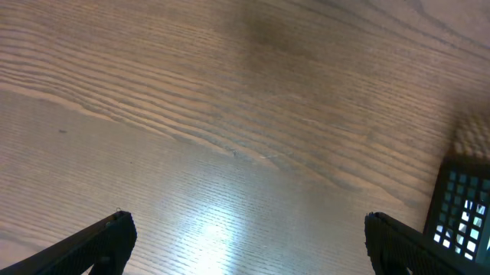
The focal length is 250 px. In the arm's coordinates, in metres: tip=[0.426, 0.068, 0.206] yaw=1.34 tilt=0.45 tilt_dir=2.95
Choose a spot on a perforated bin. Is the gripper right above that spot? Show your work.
Perforated bin: at (456, 228)
Where the gripper would land: (249, 163)
Gap right in the image ≈ 0.230 m
Gap up in the image ≈ -0.066 m
Image right, in the arm's axes = (cos(yaw), sin(yaw)) = (cos(1.34), sin(1.34)) = (0.229, 0.973)
Image up, in the arm's axes = (-sin(yaw), cos(yaw)) = (-0.973, 0.229)
Move = gap right × image right + gap up × image up = 0.230 × (0.229, 0.973) + (-0.066) × (-0.973, 0.229) = (0.117, 0.209) m
Goal = tip + move = (0.426, 0.068) + (0.117, 0.209) = (0.543, 0.277) m
Length of the move = √(0.117² + 0.209²) = 0.240 m
Lined up (within 0.02 m)? 0.240 ≥ 0.02, so no
